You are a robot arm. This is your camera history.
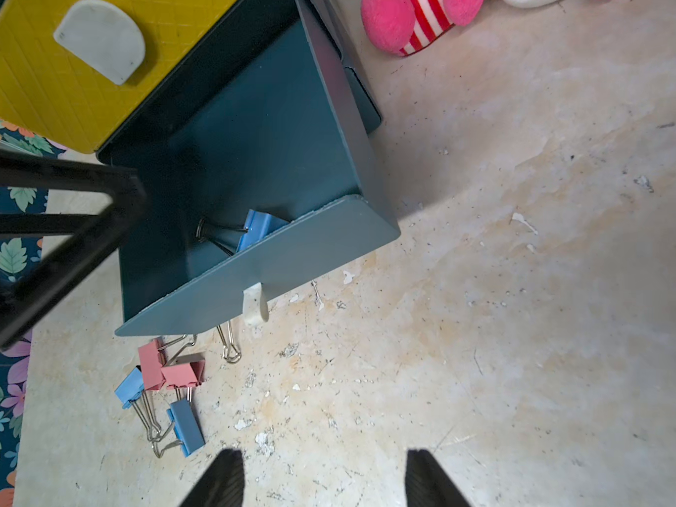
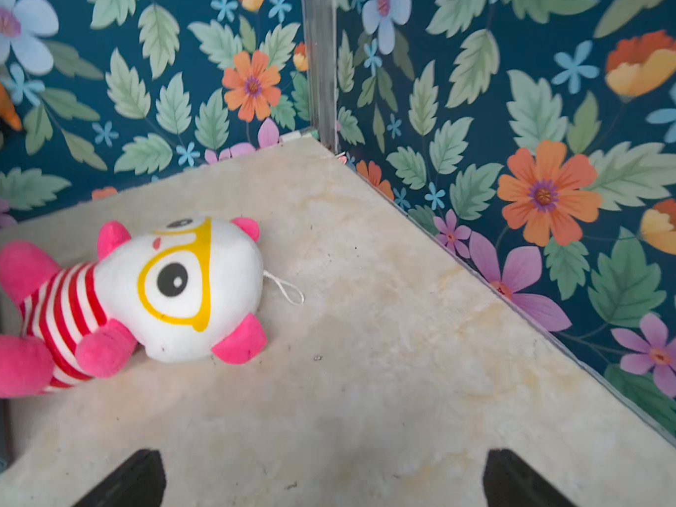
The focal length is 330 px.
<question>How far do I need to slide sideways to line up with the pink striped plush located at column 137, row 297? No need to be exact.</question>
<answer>left: 12 cm</answer>
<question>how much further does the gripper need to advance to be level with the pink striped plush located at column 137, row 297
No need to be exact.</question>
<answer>13 cm</answer>
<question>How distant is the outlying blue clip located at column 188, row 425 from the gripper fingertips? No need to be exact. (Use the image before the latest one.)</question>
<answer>29 cm</answer>
